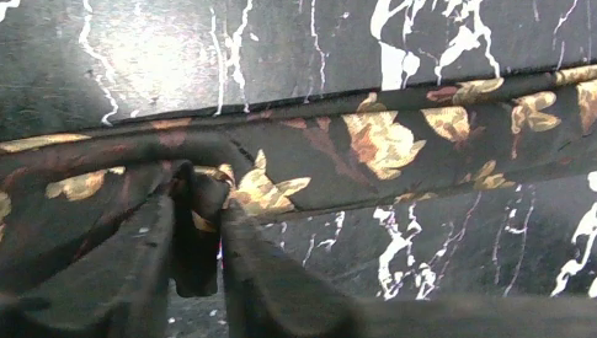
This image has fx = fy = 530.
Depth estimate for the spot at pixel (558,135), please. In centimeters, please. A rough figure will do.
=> Roughly 24 centimeters from the viewpoint.
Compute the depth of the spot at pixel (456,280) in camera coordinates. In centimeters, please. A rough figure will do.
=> Estimated at 27 centimeters.
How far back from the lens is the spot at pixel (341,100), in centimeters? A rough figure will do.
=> Approximately 18 centimeters.
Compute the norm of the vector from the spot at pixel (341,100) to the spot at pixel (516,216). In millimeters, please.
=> Looks like 134 millimeters.
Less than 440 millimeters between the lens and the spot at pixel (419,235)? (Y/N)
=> Y
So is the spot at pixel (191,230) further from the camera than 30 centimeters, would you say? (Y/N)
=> N
